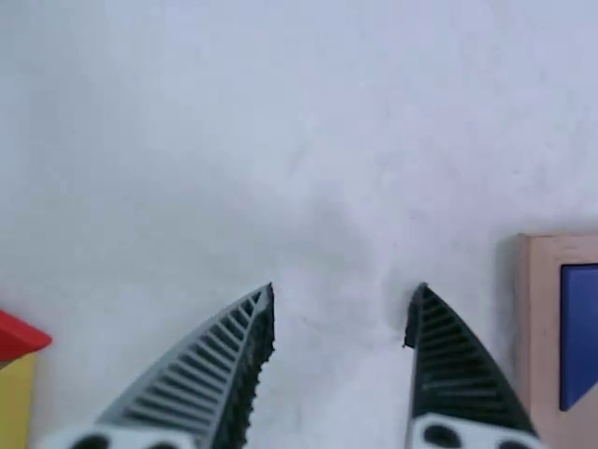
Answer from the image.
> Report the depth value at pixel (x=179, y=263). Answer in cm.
14.4cm.
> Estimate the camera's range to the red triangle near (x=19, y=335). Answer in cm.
14.2cm.
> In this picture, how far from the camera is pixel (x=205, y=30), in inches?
5.4in.
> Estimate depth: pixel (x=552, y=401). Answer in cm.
13.9cm.
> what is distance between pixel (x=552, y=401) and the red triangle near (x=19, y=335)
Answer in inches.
7.0in.
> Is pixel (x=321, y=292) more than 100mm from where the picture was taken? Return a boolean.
True
